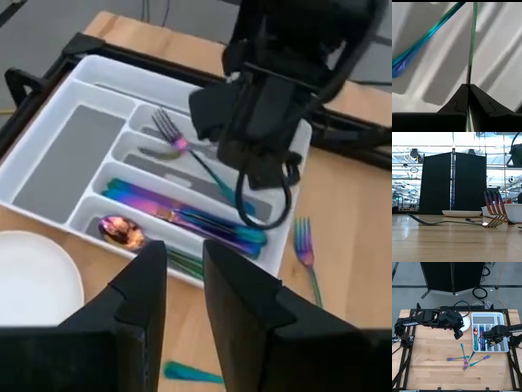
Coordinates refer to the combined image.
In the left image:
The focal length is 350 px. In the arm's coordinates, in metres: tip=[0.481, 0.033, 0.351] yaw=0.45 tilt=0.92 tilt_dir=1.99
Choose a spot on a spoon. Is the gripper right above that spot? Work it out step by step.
Spoon: pixel (120, 229)
Going straight down, the gripper lands at: (152, 379)
Gap right in the picture: about -0.045 m
Gap up in the picture: about 0.175 m
Picture right, in the arm's axes = (cos(yaw), sin(yaw)) = (cos(0.45), sin(0.45)) = (0.900, 0.435)
Picture up, in the arm's axes = (-sin(yaw), cos(yaw)) = (-0.435, 0.900)
Move = gap right * picture right + gap up * picture up = -0.045 * (0.900, 0.435) + 0.175 * (-0.435, 0.900) = (-0.117, 0.138) m
Target = tip + move = (0.481, 0.033) + (-0.117, 0.138) = (0.364, 0.171) m
Distance to move = sqrt((-0.117)^2 + 0.138^2) = 0.181 m
Lined up (within 0.02 m)? 0.181 >= 0.02, so no
